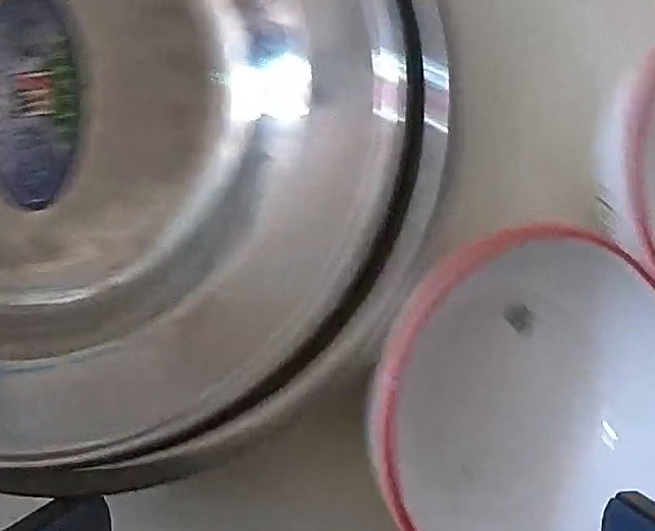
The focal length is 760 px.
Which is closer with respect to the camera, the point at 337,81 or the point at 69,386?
the point at 69,386

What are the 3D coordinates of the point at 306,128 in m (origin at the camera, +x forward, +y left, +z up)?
(0.174, 0.005, 0.031)

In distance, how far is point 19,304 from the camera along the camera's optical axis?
0.157 meters

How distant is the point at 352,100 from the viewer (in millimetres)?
172

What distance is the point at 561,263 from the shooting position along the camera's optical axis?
188 mm

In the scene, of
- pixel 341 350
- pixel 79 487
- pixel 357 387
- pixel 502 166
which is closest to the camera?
pixel 79 487

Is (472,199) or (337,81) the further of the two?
(472,199)

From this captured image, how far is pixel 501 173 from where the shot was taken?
0.215 meters

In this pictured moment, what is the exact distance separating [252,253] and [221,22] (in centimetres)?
5.6

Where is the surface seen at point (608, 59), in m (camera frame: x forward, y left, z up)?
(0.233, -0.091, 0.069)

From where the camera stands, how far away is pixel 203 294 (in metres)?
0.164

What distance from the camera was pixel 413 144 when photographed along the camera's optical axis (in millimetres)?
171

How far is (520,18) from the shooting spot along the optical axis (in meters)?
0.221

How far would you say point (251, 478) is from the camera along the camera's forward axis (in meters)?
0.185

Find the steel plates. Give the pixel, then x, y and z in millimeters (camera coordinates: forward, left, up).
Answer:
[42,105], at (162, 64, 37)

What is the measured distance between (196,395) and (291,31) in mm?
86

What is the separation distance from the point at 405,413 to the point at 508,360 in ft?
0.113
